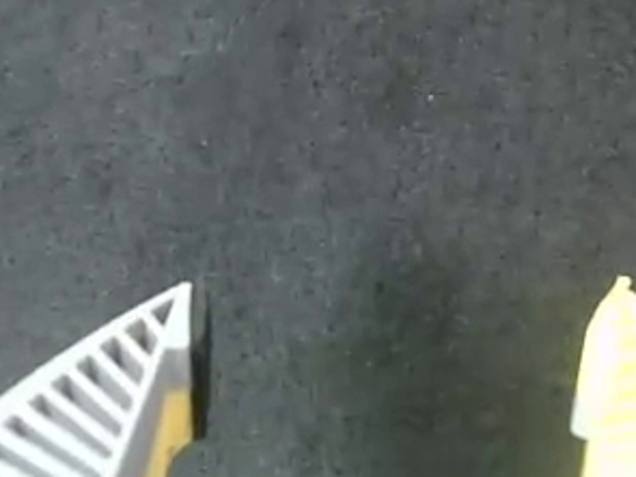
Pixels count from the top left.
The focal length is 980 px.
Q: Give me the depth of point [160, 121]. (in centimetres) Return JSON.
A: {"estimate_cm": 17.0}
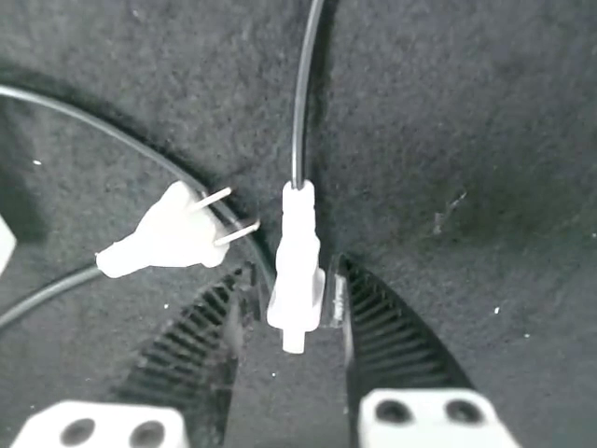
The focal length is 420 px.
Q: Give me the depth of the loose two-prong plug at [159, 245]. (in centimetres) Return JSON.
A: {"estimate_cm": 11.6}
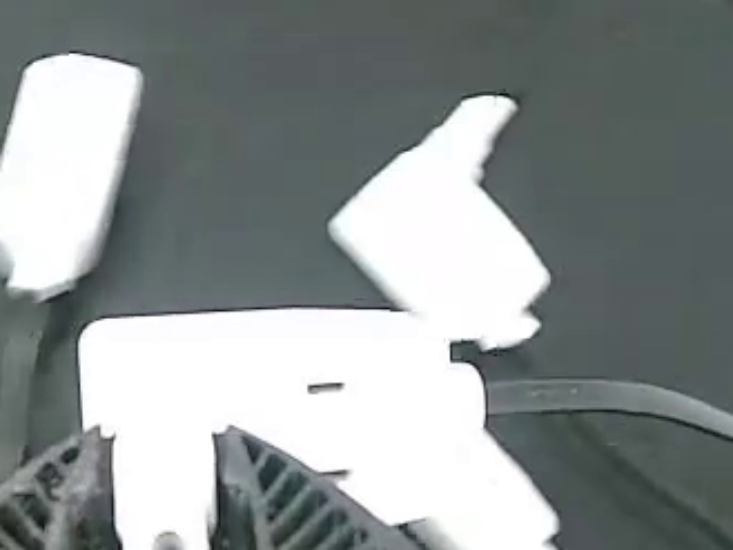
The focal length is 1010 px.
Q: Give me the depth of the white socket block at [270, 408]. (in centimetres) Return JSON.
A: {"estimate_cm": 13.7}
